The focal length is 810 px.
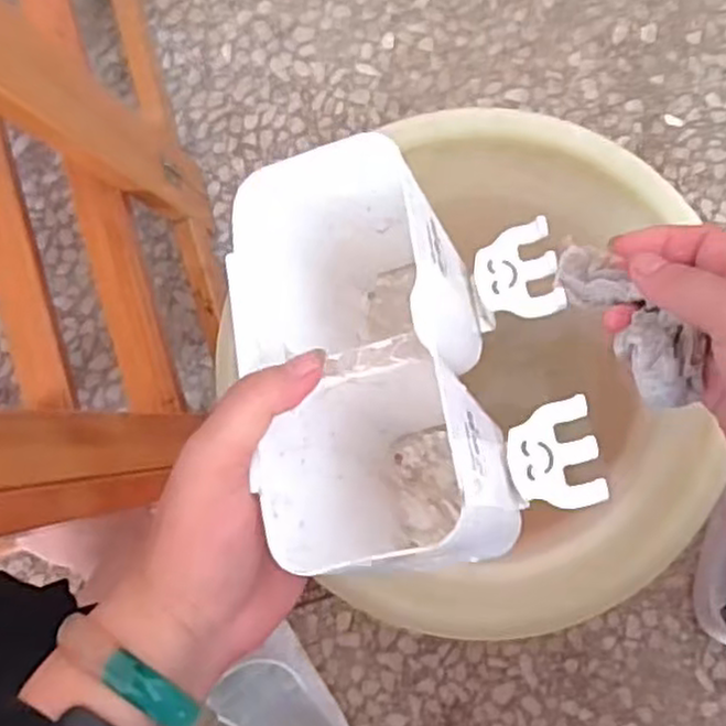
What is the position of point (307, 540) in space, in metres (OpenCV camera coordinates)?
(-0.020, 0.067, 0.306)

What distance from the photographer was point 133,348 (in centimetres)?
67.6

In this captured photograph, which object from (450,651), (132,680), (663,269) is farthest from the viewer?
(450,651)

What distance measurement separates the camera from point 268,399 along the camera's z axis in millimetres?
290

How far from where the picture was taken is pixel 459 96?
0.81 m

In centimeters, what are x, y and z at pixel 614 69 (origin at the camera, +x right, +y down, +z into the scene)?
(24.8, -28.9, 78.2)

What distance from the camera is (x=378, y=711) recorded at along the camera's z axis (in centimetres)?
77.9

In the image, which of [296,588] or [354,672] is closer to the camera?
[296,588]

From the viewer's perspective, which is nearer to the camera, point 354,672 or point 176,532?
point 176,532

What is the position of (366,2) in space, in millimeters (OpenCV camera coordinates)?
(5, -364, 824)

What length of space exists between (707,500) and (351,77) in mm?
551

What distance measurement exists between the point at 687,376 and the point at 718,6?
603 mm

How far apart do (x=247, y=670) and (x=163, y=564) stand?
56.1 centimetres

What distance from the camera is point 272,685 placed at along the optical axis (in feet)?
2.56

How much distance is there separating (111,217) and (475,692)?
539 mm

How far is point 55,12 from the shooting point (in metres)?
0.67

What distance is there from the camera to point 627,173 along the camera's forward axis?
1.564 ft

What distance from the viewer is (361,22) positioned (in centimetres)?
82.4

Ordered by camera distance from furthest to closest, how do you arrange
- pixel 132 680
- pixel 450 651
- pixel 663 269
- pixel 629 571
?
pixel 450 651
pixel 629 571
pixel 663 269
pixel 132 680

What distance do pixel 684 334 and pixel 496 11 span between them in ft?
1.90

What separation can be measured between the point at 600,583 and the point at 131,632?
1.016 ft

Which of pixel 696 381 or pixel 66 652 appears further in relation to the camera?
pixel 696 381

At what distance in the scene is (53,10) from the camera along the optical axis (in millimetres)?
673
